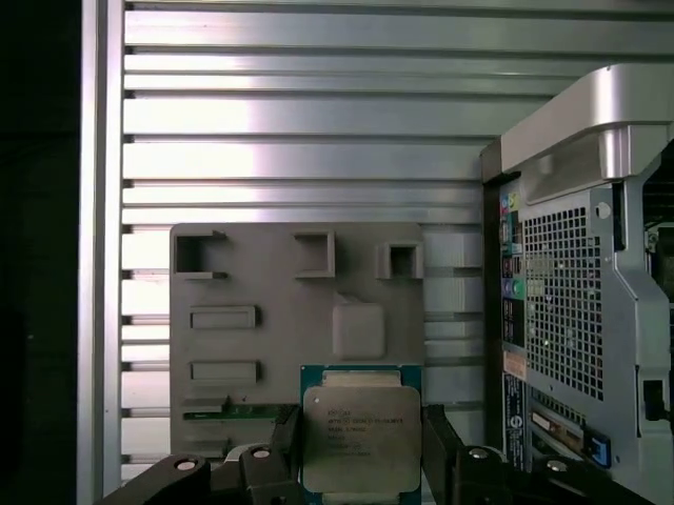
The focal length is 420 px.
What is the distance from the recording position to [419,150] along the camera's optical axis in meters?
0.373

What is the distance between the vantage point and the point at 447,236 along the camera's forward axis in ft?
1.222

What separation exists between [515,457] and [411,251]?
0.197 meters

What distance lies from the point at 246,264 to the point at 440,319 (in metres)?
0.177

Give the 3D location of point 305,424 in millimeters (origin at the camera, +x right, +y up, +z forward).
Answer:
(-11, -60, 151)

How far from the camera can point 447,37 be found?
14.79 inches

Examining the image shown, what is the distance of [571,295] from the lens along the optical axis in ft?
0.846

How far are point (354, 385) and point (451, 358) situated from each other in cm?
24.2

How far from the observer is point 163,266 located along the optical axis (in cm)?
36.2

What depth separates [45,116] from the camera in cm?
115.8

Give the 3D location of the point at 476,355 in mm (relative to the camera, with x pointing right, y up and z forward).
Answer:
(125, -86, 371)

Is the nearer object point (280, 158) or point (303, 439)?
point (303, 439)

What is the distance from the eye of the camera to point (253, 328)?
35.7 centimetres

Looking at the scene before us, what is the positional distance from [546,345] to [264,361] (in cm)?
21.9

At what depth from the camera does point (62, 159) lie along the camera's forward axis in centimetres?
116.5

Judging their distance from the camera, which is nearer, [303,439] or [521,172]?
[303,439]

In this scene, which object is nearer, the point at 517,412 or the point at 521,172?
the point at 521,172

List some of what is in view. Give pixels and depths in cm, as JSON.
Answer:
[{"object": "pale silver-topped square cpu", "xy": [358, 422], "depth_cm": 15.1}]
